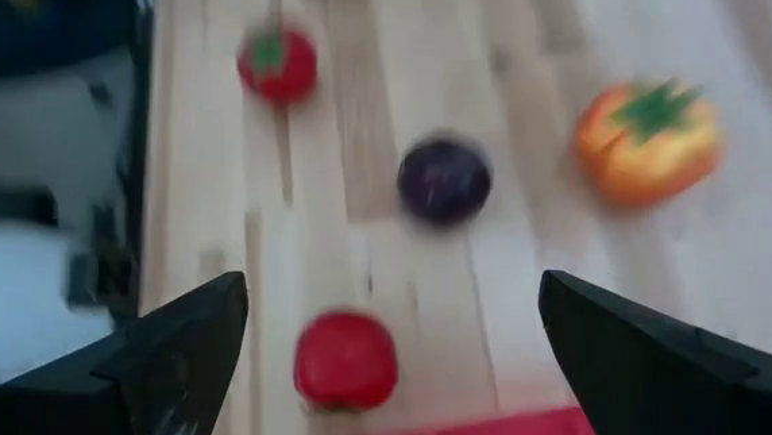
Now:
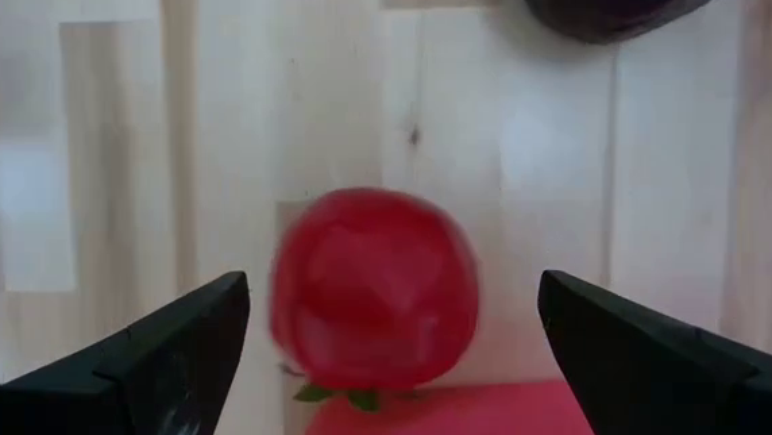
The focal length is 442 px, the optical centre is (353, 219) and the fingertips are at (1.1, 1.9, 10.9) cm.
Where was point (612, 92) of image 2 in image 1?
[468, 252]
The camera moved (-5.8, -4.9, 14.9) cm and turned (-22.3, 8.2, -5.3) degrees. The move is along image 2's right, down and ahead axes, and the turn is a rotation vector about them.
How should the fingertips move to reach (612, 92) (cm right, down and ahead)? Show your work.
Same point in image 1: (468, 252)
Lens distortion: small
Without the rotation = (468, 252) rotated by (22.3, -8.2, 5.3) degrees = (410, 85)
Parallax in x = 410 - 612 = -202 px
Pixels from centre = 410 - 353 = 57 px
Depth = (focal length * move right - pixels from centre * move ahead) / parallax = (442 * (-5.8) - 57 * 14.9) / (-202) = (-2563.6 - 849.3) / (-202) = -3412.9 / (-202) = 16.9 cm
Right of the camera = (x - centre x) * depth / focal length = (612 - 353) * 16.9 / 442 = 9.9 cm
Down from the camera = (y - centre y) * depth / focal length = (92 - 219) * 16.9 / 442 = -4.9 cm
From the fingertips = (right, down, depth) - fingertips = (9.9, -4.9, 16.9) - (1.1, 1.9, 10.9) = (8.8, -6.8, 6.0) cm
Is that point where the fingertips would close? no
